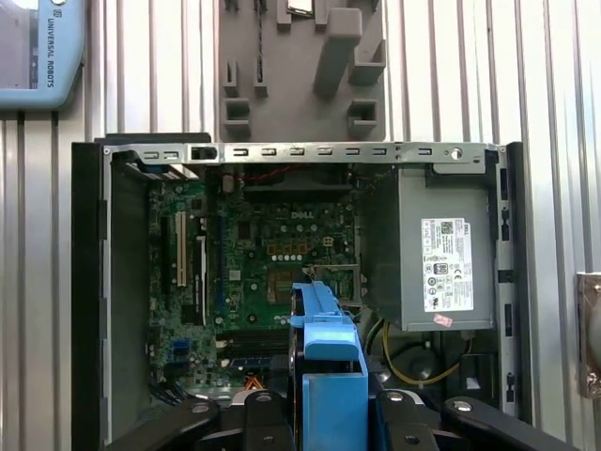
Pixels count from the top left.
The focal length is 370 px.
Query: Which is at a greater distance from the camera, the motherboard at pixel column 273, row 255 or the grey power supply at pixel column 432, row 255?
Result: the motherboard
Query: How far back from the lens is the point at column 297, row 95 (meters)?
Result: 0.464 m
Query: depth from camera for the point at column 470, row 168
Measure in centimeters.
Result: 30.3 cm
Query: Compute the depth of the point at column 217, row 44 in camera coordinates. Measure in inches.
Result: 18.5 in
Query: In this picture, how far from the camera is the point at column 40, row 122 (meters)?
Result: 0.453 m
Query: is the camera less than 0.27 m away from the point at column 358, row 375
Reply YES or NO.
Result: YES
